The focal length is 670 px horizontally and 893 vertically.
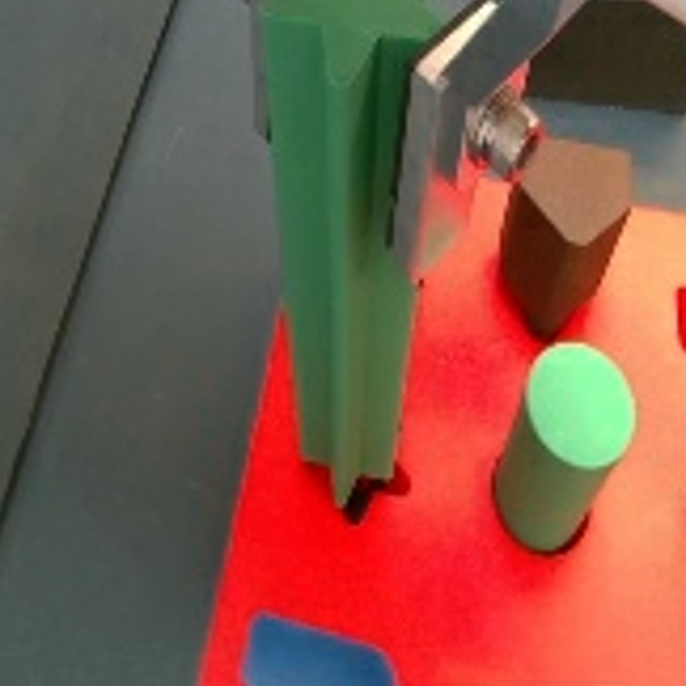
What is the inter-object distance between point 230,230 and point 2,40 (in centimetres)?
13.8

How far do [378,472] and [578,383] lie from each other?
0.223 ft

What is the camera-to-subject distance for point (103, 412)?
313 millimetres

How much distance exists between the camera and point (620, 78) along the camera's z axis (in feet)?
1.26

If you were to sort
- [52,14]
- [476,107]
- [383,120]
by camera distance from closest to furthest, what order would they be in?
[476,107], [383,120], [52,14]

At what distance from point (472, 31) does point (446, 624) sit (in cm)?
16.2

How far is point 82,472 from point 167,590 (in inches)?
2.38

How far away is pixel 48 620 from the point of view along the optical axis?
27.5cm

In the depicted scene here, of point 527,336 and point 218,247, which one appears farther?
point 218,247

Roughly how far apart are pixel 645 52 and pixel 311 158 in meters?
0.30

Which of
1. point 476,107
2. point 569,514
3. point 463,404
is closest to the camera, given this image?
point 476,107

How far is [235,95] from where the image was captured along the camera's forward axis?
402 millimetres

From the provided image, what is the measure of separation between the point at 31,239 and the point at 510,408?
9.24 inches

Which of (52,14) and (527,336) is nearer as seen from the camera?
(527,336)

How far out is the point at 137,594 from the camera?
28.0 centimetres

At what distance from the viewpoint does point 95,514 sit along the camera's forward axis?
293 mm

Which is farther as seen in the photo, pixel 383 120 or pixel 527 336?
pixel 527 336

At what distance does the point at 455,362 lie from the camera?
26.9 cm

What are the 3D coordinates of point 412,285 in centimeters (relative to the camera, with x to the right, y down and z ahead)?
(1.7, -1.1, 16.6)

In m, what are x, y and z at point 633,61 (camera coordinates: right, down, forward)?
(0.164, -0.120, 0.376)

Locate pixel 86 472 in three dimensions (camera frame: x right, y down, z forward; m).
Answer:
(-0.118, 0.044, 0.301)

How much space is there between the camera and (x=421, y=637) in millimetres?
226

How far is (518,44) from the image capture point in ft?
0.33
